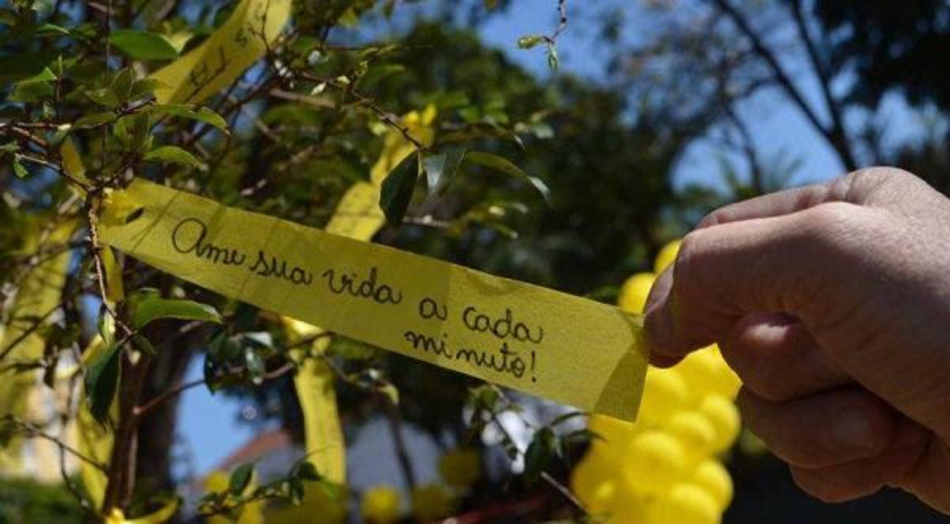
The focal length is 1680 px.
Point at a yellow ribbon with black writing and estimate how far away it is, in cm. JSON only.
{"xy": [395, 298], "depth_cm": 49.0}
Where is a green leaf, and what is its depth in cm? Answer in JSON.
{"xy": [171, 311], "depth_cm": 48.7}
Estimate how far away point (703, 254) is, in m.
0.44
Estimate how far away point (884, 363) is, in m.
0.42
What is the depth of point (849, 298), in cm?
41.3
